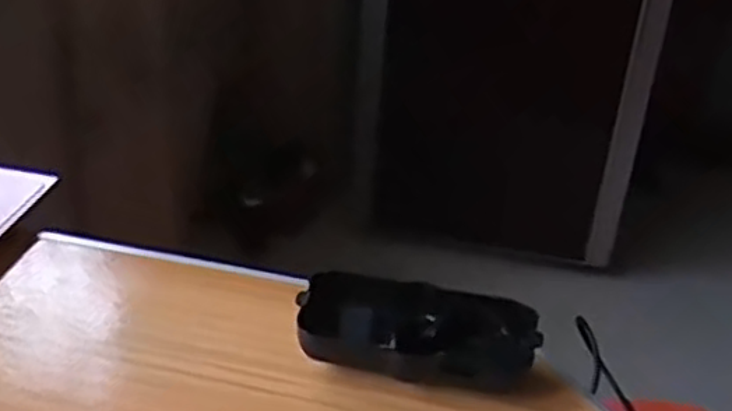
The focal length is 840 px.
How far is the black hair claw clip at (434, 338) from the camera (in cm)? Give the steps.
Opposite edges: (297, 311), (543, 344)
Real span ≈ 11.7 cm
Span in pixels = sqrt((543 - 297)^2 + (344 - 311)^2) = 248 px
Distance = focal length * real span / span in pixels = 840 * 11.7 / 248 = 39.6 cm
